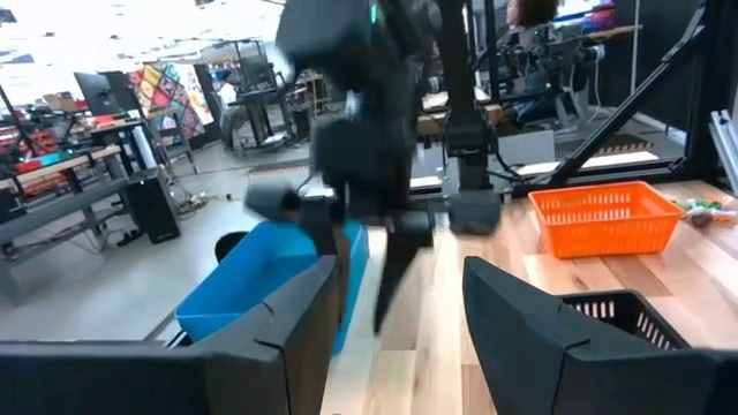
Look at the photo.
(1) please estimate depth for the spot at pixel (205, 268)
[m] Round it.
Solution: That's 2.64 m.
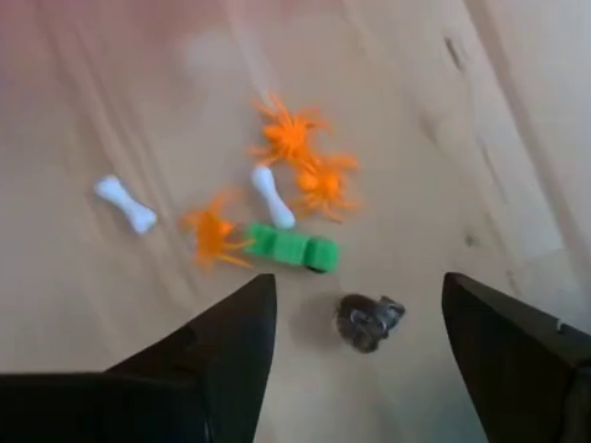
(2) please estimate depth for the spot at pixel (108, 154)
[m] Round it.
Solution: That's 0.15 m.
